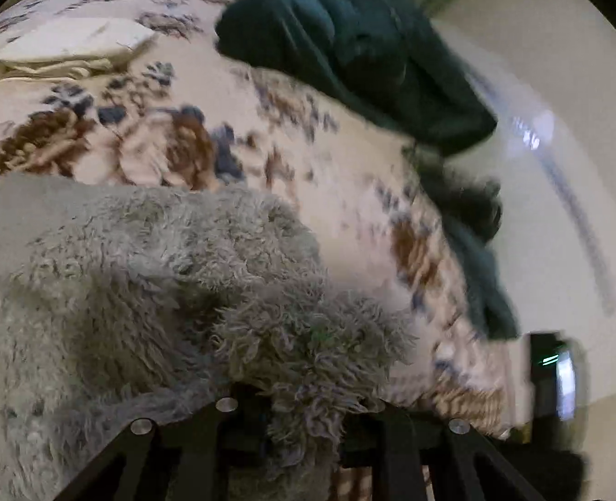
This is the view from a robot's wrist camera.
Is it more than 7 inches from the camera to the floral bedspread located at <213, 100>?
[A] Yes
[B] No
[A]
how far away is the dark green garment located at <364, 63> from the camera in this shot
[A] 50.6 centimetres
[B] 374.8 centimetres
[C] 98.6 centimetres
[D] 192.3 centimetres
[A]
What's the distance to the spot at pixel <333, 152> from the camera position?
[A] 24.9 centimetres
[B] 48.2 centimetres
[B]
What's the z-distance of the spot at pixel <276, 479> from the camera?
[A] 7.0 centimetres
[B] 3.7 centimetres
[A]
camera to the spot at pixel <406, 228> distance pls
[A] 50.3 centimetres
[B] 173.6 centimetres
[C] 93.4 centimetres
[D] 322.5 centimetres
[A]
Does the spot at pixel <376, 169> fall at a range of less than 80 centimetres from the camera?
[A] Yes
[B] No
[A]
